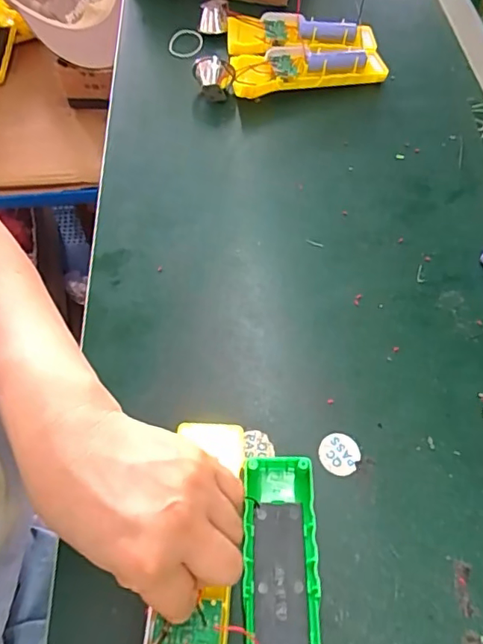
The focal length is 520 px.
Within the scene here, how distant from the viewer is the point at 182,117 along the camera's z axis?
1.711ft

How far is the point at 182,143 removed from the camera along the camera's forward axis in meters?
0.50

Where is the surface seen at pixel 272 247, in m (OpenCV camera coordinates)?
(0.026, -0.064, 0.436)

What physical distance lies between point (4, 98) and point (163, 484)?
76.6 cm

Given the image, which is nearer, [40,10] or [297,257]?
[297,257]

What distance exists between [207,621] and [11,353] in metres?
0.17

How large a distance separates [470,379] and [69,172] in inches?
22.81

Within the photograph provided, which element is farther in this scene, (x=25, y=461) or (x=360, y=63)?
(x=360, y=63)

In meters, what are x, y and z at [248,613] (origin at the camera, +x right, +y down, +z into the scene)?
(0.005, 0.159, 0.291)

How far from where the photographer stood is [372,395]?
370mm

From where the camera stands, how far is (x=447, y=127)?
502 mm

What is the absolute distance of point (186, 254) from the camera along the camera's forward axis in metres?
0.43

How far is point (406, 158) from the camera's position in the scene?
0.49 metres

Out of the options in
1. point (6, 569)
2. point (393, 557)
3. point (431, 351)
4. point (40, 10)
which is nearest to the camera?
point (6, 569)

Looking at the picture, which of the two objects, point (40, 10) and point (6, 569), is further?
point (40, 10)

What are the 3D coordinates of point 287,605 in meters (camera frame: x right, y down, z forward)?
(0.026, 0.158, 0.297)

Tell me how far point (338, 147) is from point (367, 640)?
0.40m

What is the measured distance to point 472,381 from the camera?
0.37 m

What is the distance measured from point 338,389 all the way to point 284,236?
0.472 ft

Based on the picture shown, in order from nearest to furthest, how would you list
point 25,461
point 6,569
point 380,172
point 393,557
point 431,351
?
point 25,461
point 6,569
point 393,557
point 431,351
point 380,172

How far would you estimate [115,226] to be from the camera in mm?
439

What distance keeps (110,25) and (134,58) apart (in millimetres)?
219

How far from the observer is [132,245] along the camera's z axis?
17.02 inches
